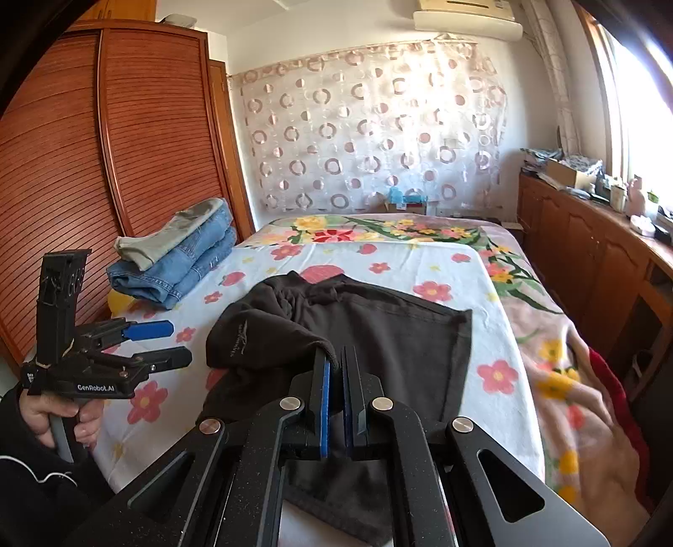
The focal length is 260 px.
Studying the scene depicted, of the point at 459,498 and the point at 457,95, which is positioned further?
the point at 457,95

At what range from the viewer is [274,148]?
184.7 cm

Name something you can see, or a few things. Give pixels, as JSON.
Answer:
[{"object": "wardrobe", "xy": [84, 168]}]

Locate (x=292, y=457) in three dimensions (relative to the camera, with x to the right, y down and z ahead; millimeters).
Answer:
(-12, 48, 64)

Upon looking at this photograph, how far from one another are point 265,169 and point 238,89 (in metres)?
0.798

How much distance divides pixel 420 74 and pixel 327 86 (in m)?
0.676

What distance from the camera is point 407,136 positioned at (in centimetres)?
154.4

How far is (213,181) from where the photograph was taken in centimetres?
110.6

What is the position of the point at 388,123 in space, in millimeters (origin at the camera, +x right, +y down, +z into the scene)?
(384, -1160, 1532)

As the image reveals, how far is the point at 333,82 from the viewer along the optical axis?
145.2 cm

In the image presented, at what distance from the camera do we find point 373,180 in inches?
70.55

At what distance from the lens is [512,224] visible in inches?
60.41

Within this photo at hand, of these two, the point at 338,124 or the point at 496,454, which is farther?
the point at 338,124

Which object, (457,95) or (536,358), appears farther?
(457,95)

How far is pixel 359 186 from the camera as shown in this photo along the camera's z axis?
72.70 inches

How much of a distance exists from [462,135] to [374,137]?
621 mm

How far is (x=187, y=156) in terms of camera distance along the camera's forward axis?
911 millimetres

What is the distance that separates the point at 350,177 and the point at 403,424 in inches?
77.64
